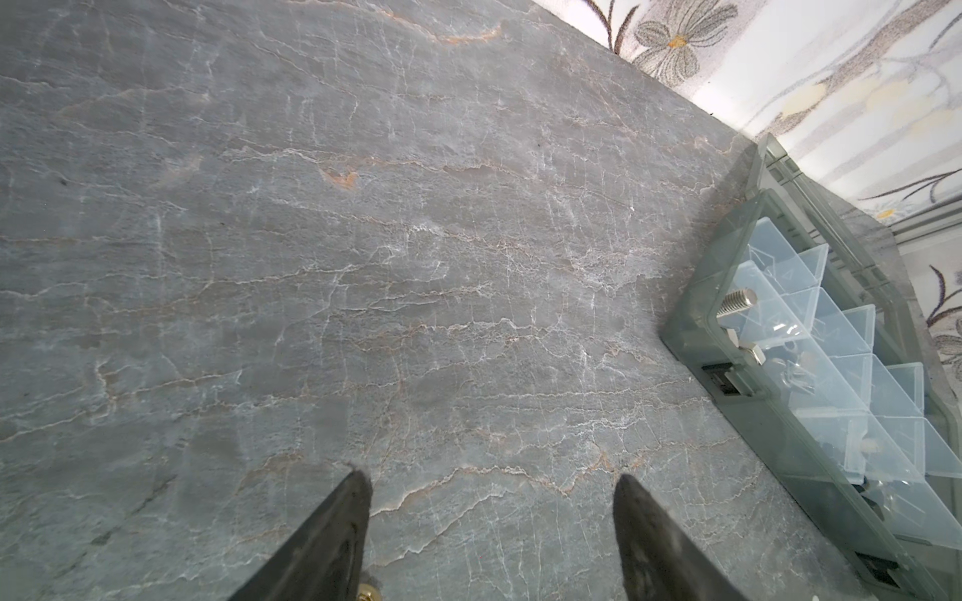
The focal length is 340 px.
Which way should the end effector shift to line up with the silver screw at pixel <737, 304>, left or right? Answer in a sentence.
It's right for the silver screw at pixel <737, 304>.

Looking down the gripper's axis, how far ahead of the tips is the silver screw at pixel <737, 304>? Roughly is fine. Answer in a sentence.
That'd be 16 cm.

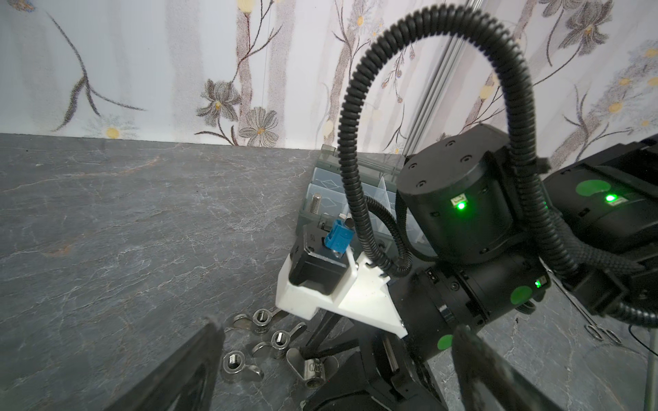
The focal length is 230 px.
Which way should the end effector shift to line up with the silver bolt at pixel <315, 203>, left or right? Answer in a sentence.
It's left for the silver bolt at pixel <315, 203>.

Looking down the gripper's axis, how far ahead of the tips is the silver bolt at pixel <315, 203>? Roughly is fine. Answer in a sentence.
That'd be 27 cm.

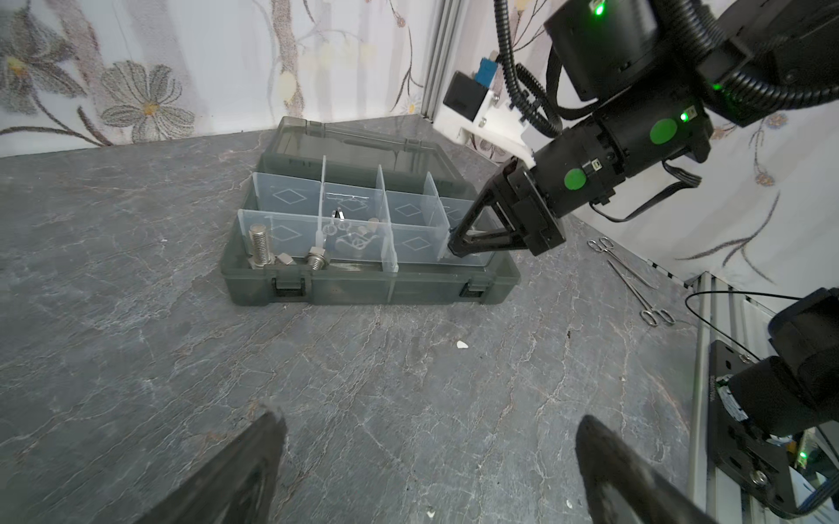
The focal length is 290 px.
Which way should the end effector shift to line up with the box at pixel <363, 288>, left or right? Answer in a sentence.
It's left for the box at pixel <363, 288>.

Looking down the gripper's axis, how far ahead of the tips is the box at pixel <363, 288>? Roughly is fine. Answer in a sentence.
That'd be 18 cm.

